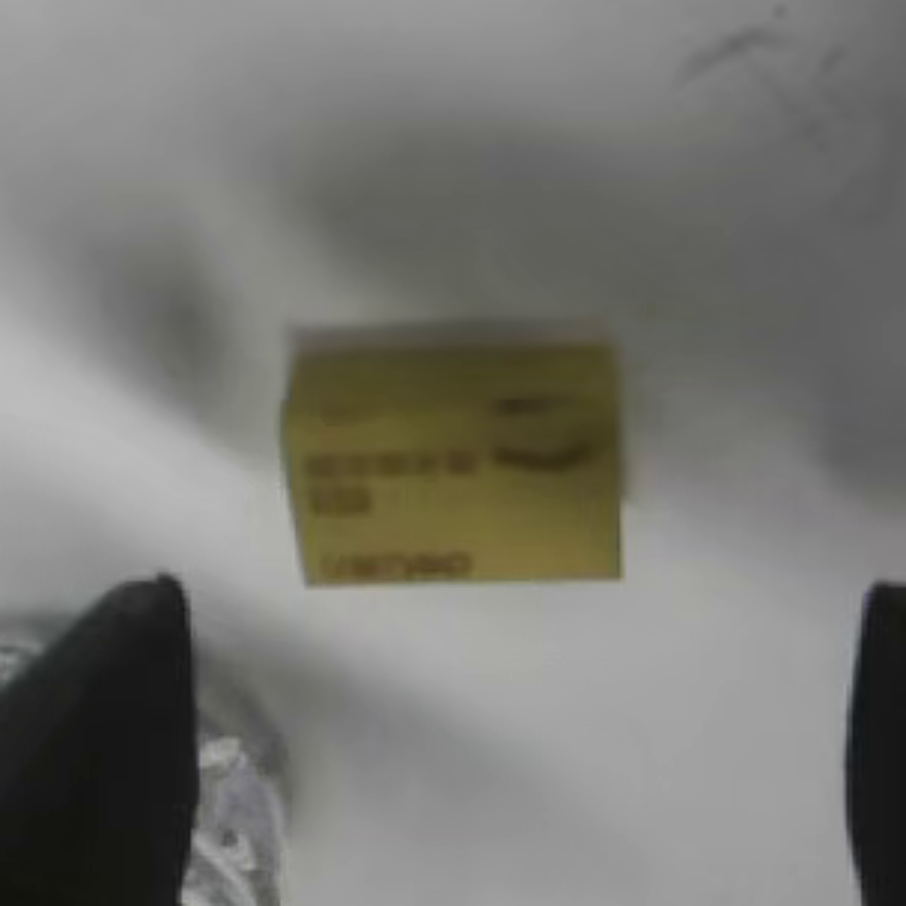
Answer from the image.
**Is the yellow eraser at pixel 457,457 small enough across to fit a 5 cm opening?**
yes

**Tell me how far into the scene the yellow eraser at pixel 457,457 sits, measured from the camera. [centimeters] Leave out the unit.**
14.0

